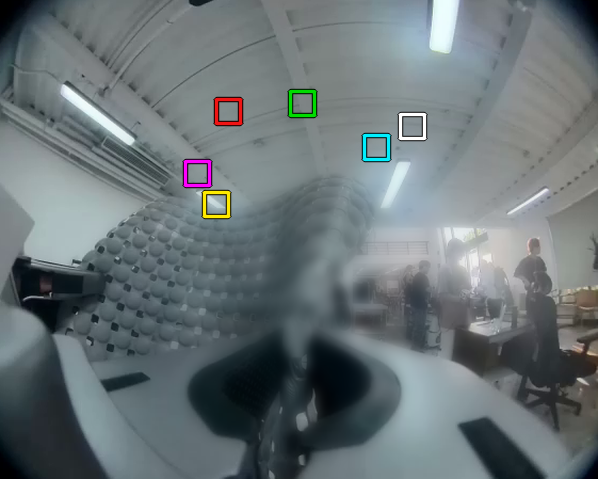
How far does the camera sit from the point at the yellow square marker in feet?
8.9
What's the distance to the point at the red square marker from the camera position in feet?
4.8
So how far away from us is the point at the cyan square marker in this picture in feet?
6.1
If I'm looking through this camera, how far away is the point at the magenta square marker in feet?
7.9
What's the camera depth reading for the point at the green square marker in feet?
4.2
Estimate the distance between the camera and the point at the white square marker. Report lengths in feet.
4.7
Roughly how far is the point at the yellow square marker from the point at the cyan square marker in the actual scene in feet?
8.9
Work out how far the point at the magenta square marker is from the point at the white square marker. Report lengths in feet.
10.5
